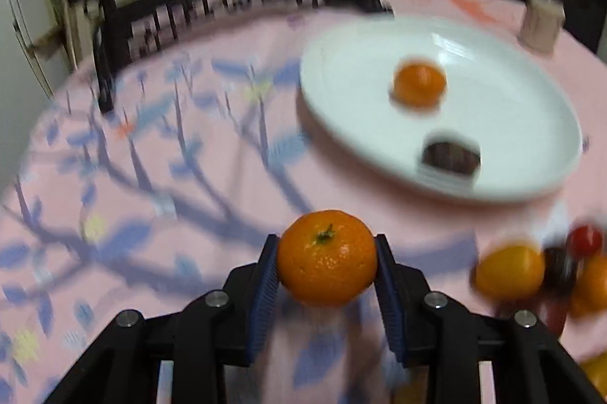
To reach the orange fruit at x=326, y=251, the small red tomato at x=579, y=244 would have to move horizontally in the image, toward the left.
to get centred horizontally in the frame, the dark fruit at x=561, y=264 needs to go left.
